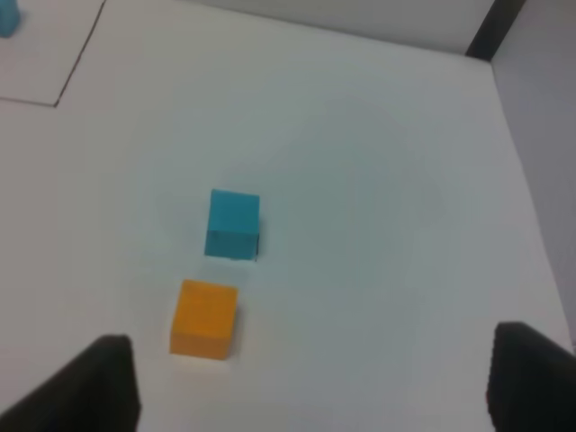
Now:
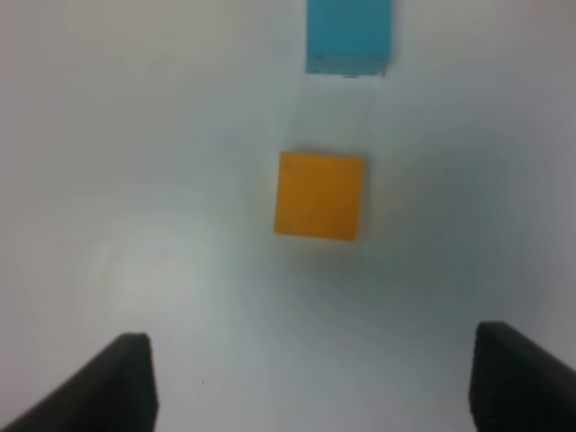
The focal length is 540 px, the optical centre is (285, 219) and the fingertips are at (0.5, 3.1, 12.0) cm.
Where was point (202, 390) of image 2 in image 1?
out of view
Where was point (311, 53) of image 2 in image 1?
[209, 230]
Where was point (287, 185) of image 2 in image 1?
[185, 299]
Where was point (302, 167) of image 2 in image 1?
[197, 289]
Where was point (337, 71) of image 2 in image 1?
[225, 254]
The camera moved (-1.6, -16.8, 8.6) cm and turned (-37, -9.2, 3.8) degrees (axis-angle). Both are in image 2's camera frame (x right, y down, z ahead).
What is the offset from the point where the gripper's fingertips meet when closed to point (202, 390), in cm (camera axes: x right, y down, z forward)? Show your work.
Match in image 1: out of view, so can't triangulate
Estimated depth: about 29.5 cm
Right of the camera = (x - centre x) * depth / focal length = (202 - 285) * 29.5 / 540 = -4.5 cm
Down from the camera = (y - centre y) * depth / focal length = (390 - 219) * 29.5 / 540 = 9.3 cm
Offset = (right, down, depth) - fingertips = (-4.5, 9.3, 29.5) - (0.5, 3.1, 12.0) = (-5.0, 6.2, 17.5) cm
If I closed now, would that point be between the fingertips? no
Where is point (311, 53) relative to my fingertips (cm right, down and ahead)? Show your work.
Match in image 1: (209, 230)
Lens distortion: small
Without the rotation = (209, 230) rotated by (37, 9.2, -3.8) degrees = (280, -166)
Disparity in y = -166 - 53 = -219 px
Pixels from centre = -166 - 219 = -385 px
Depth = (focal length * move down - pixels from centre * move ahead) / disparity = (540 * (-16.8) - (-385) * 8.6) / (-219) = (-9072 - (-3311)) / (-219) = -5761 / (-219) = 26.3 cm
Right of the camera = (x - centre x) * depth / focal length = (311 - 285) * 26.3 / 540 = 1.3 cm
Down from the camera = (y - centre y) * depth / focal length = (53 - 219) * 26.3 / 540 = -8.1 cm
Offset = (right, down, depth) - fingertips = (1.3, -8.1, 26.3) - (0.5, 3.1, 12.0) = (0.8, -11.2, 14.3) cm
If I closed now, would that point be between the fingertips? no
